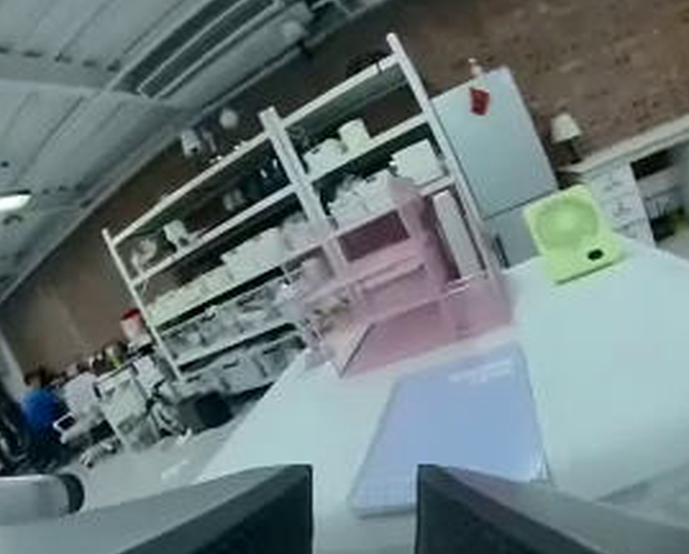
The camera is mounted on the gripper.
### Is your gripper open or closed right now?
It's open, with a gap between the two fingers.

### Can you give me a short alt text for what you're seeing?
A tilted view of a white table with a lavender notebook, a pink organizer and a lime-green fan, with storage shelves and a brick wall behind.

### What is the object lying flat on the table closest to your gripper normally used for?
It's a notebook, normally used for writing notes in.

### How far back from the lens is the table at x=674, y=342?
0.32 m.

